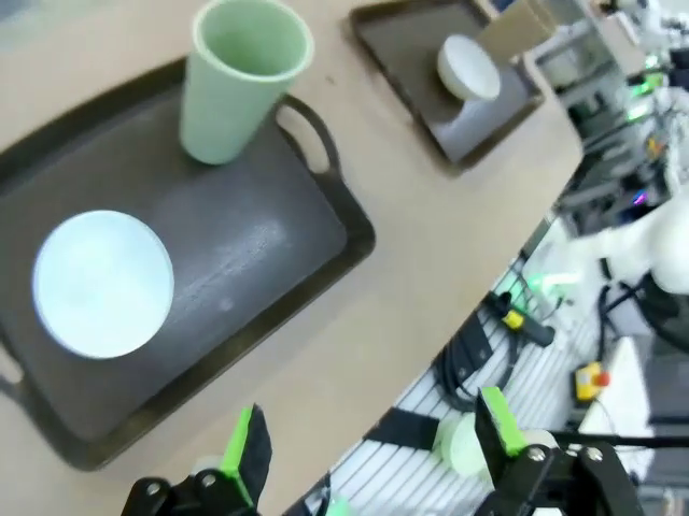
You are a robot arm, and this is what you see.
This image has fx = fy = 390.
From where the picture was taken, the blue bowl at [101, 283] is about 257 millimeters away.
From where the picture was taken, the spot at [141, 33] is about 356 millimeters away.
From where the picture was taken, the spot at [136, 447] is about 290 millimeters away.
